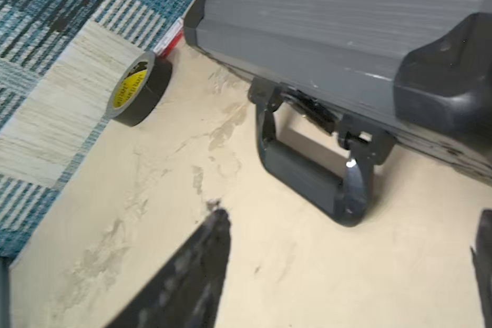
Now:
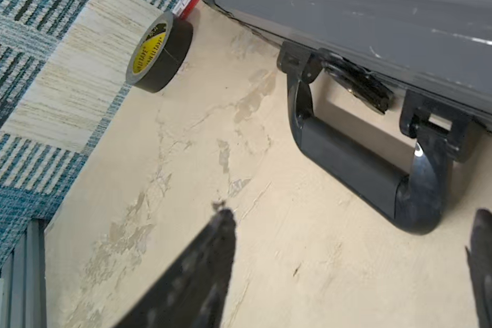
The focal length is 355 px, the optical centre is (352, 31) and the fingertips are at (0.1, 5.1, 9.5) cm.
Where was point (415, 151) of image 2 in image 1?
[348, 160]
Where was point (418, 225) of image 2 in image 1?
[350, 218]
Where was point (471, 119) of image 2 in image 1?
[384, 132]
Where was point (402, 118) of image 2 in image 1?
[339, 134]
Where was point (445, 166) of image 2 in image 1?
[368, 169]
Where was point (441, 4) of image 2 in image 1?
[352, 51]
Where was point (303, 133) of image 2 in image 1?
[267, 154]
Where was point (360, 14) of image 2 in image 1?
[306, 58]
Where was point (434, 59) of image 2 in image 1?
[347, 87]
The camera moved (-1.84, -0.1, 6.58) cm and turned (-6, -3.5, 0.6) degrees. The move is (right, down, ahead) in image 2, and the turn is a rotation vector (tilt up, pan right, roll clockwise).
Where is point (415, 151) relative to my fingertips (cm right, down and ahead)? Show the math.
Match in image 1: (348, 160)
Lens distortion: small
Without the rotation = (348, 160) rotated by (6, 3.5, -0.6) degrees = (371, 119)
Shift in x = 371 - 415 = -44 px
Pixels from centre = 371 - 352 = 19 px
Depth = (focal length · move right - pixels from centre · move ahead) / shift = (355 · (-1.84) - 19 · 6.58) / (-44) = (-653.2 - 125.02) / (-44) = -778.22 / (-44) = 17.7 cm
Right of the camera ≈ 3.1 cm
Down from the camera ≈ 5.6 cm
From the fingertips = (right, down, depth) - fingertips = (3.1, 5.6, 17.7) - (0.1, 5.1, 9.5) = (3.0, 0.5, 8.2) cm
Between the fingers? no
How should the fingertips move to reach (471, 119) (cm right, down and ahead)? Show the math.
Match in image 1: (384, 132)
Lens distortion: small
Without the rotation = (384, 132) rotated by (6, 3.5, -0.6) degrees = (406, 93)
Shift in x = 406 - 471 = -65 px
Pixels from centre = 406 - 352 = 54 px
Depth = (focal length · move right - pixels from centre · move ahead) / shift = (355 · (-1.84) - 54 · 6.58) / (-65) = (-653.2 - 355.32) / (-65) = -1008.52 / (-65) = 15.5 cm
Right of the camera ≈ 5.2 cm
Down from the camera ≈ 3.6 cm
From the fingertips = (right, down, depth) - fingertips = (5.2, 3.6, 15.5) - (0.1, 5.1, 9.5) = (5.1, -1.5, 6.0) cm
Between the fingers? no
